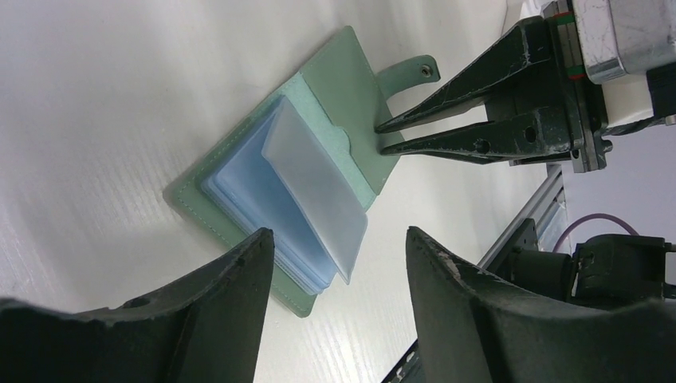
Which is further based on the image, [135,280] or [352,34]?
[352,34]

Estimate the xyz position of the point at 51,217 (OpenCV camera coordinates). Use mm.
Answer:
(-107, 9, 125)

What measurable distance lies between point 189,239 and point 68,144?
0.198 feet

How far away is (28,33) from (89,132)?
3.7 centimetres

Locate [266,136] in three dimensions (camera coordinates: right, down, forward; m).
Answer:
(-0.040, -0.029, 0.180)

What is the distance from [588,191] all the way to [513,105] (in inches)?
21.56

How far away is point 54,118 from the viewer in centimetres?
12.6

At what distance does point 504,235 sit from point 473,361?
0.40 metres

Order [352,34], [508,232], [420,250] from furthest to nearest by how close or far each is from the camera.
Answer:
[508,232] → [352,34] → [420,250]

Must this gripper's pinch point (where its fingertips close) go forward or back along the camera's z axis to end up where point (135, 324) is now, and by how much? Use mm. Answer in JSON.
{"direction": "back", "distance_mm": 98}

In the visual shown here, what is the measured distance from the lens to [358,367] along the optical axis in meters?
0.24

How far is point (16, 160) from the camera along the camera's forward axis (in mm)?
119

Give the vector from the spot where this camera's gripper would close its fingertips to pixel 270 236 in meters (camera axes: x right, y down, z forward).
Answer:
(-0.028, -0.001, -0.008)

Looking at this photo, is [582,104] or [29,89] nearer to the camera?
[29,89]

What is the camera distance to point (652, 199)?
22.02 inches

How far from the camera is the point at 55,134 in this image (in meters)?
0.13

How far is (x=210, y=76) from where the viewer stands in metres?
0.17

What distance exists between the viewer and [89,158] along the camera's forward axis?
0.439ft

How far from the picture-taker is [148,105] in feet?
0.49

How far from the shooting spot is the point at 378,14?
0.26 metres

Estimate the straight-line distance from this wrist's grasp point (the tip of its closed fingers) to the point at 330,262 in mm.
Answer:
58

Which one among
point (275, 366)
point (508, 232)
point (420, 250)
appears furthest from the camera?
point (508, 232)

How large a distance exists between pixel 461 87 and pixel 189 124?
0.483ft

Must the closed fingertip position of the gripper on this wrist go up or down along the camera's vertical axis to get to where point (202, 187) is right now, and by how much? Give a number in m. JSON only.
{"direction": "up", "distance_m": 0.021}

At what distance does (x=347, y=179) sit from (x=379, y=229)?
0.05 m

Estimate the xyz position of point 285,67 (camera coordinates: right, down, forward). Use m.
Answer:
(-0.034, -0.073, 0.201)
